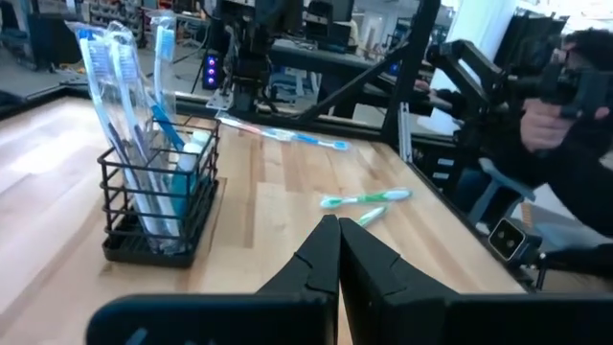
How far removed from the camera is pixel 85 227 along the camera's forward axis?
324 mm

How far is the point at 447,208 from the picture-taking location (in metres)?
0.54

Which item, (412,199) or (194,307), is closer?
(194,307)

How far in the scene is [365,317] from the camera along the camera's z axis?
2.83 inches

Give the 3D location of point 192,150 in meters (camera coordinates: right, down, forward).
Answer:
(-0.115, -0.025, 0.305)

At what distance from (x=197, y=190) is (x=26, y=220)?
0.18 m

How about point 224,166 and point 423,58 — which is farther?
point 423,58

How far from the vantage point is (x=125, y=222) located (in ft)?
1.06

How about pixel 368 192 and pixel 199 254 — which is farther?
pixel 368 192

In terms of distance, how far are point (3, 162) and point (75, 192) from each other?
0.12 metres

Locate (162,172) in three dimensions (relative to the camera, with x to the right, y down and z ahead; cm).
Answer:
(-12.3, -0.3, 26.0)

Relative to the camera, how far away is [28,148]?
1.418 ft

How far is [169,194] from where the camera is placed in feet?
0.89

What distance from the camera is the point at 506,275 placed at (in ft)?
1.30

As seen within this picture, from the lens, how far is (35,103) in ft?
1.84

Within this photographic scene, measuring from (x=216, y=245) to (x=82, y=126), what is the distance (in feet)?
1.25

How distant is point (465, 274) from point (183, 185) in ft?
1.14
